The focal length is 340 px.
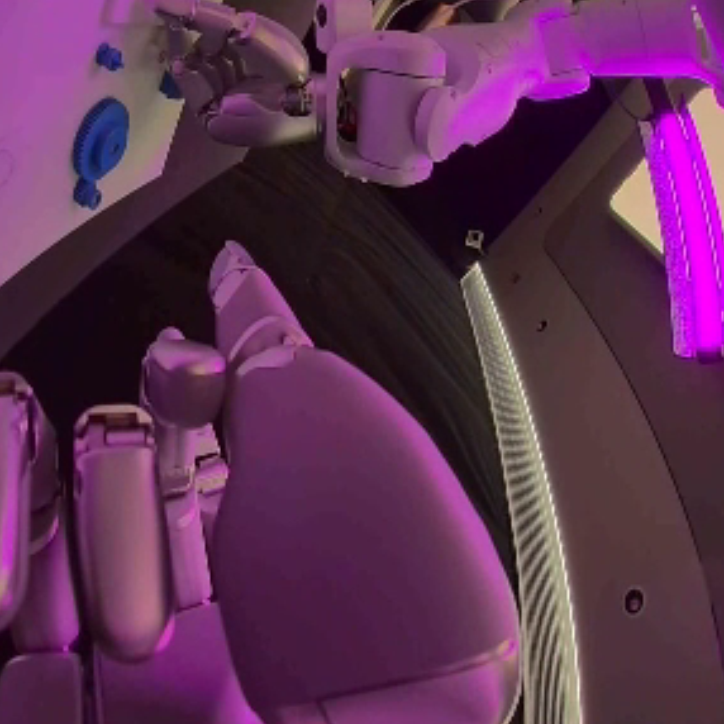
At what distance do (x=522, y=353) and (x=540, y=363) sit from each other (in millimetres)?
181

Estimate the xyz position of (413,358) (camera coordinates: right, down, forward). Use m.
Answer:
(0.251, -0.016, 1.675)

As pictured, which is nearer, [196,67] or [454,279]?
[196,67]

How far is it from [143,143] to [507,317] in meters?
2.595

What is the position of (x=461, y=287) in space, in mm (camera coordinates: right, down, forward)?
(964, -566, 3256)

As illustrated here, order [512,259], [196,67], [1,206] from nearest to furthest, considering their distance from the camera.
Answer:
[1,206]
[196,67]
[512,259]

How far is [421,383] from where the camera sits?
160.3 centimetres

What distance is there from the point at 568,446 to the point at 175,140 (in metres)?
1.843

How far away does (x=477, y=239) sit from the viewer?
315.0 centimetres

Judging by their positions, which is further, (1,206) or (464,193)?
(464,193)

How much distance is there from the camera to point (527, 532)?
4.863 feet

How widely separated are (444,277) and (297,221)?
1797mm

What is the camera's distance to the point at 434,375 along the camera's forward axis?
1.752m

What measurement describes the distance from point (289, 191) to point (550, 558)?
181.6 cm

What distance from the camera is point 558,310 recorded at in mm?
2138

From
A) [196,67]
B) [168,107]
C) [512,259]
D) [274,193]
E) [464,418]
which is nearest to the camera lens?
[196,67]

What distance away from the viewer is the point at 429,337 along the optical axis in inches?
77.08

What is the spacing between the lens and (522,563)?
4.631 feet

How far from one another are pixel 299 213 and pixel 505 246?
2.239 meters

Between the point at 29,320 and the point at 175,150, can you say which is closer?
the point at 29,320

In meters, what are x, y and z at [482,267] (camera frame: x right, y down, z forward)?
(1.152, -0.711, 3.187)

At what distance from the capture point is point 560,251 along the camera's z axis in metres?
2.401

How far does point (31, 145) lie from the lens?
13.8cm
